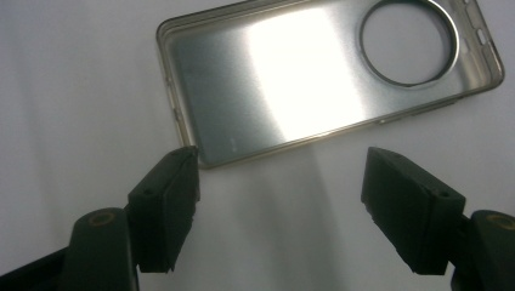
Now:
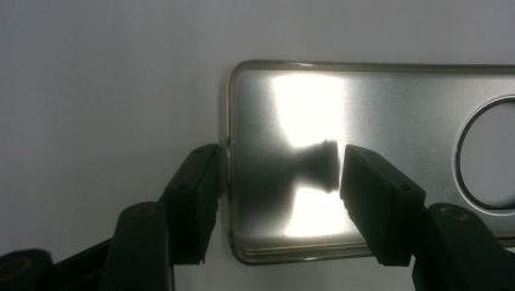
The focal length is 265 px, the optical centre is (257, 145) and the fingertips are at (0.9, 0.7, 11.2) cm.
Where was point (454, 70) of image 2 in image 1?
out of view
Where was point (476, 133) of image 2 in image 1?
[373, 35]
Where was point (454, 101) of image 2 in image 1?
[341, 15]
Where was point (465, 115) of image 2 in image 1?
[355, 23]
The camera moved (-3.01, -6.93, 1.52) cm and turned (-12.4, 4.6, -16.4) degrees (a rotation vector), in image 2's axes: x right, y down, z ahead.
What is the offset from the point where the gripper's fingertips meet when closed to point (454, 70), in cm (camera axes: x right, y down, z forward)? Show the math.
In image 1: out of view, so can't triangulate
Estimated depth ≈ 11.9 cm
Right of the camera ≈ 9.0 cm
Down from the camera ≈ -3.4 cm
From the fingertips = (right, down, depth) − fingertips = (9.0, -3.4, 11.9) − (0.9, 0.7, 11.2) = (8.1, -4.1, 0.7) cm
Between the fingers? no
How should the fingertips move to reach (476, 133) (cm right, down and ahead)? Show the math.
In image 1: (373, 35)
Lens distortion: small
With the camera's turn undone = (373, 35) rotated by (12.4, -4.6, 16.4) degrees = (396, 6)
Disparity in y = 6 − 133 = -127 px
Pixels from centre = 6 − 145 = -139 px
Depth = (focal length × move down − pixels from centre × move ahead) / disparity = (265 × (-6.93) − (-139) × 1.52) / (-127) = (-1836.45 − (-211.28)) / (-127) = -1625.17 / (-127) = 12.8 cm
Right of the camera = (x − centre x) × depth / focal length = (476 − 257) × 12.8 / 265 = 10.6 cm
Down from the camera = (y − centre y) × depth / focal length = (133 − 145) × 12.8 / 265 = -0.6 cm
From the fingertips = (right, down, depth) − fingertips = (10.6, -0.6, 12.8) − (0.9, 0.7, 11.2) = (9.7, -1.3, 1.6) cm
Between the fingers? no
